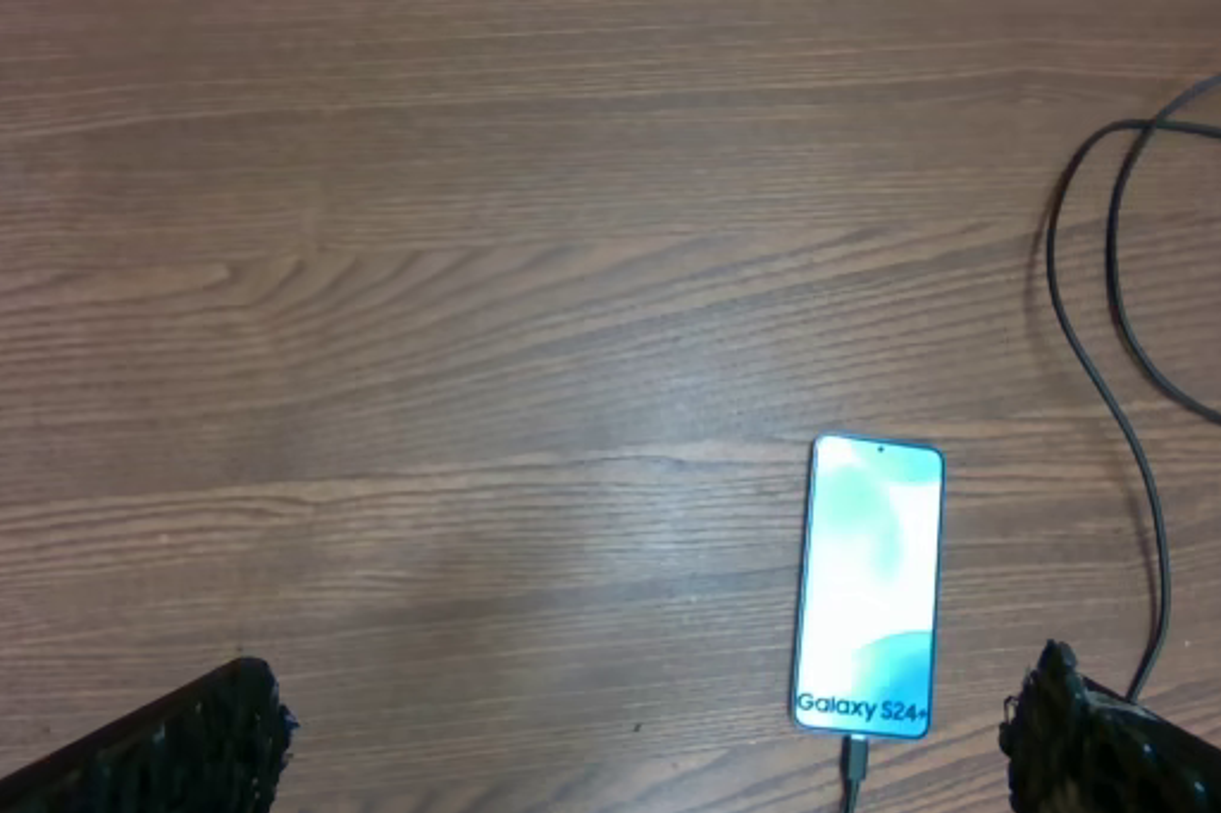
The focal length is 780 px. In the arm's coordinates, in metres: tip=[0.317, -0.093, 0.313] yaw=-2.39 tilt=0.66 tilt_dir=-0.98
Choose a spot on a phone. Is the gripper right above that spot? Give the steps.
Phone: pixel (864, 656)
Spot straight below the gripper: (582, 609)
Gap right in the picture ≈ 0.150 m
Gap up in the picture ≈ -0.024 m
Picture right, in the arm's axes = (cos(yaw), sin(yaw)) = (cos(-2.39), sin(-2.39)) = (-0.731, -0.683)
Picture up, in the arm's axes = (-sin(yaw), cos(yaw)) = (0.683, -0.731)
Move = gap right × picture right + gap up × picture up = 0.150 × (-0.731, -0.683) + (-0.024) × (0.683, -0.731) = (-0.126, -0.085) m
Target = tip + move = (0.317, -0.093) + (-0.126, -0.085) = (0.191, -0.178) m
Length of the move = √((-0.126)² + (-0.085)²) = 0.152 m
Lined up (within 0.02 m)? 0.152 ≥ 0.02, so no
